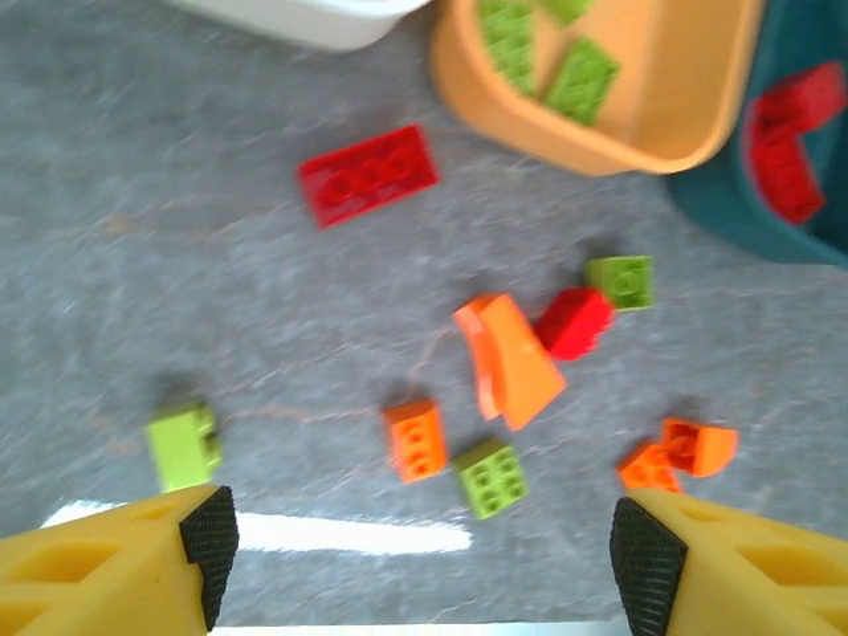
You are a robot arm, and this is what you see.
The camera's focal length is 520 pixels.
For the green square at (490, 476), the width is 0.035 meters.
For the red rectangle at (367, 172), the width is 0.031 meters.
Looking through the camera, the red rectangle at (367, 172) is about 0.255 meters away.
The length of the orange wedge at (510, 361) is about 0.070 meters.
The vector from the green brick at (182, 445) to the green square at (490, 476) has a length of 0.155 meters.
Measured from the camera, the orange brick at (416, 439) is 0.258 meters away.
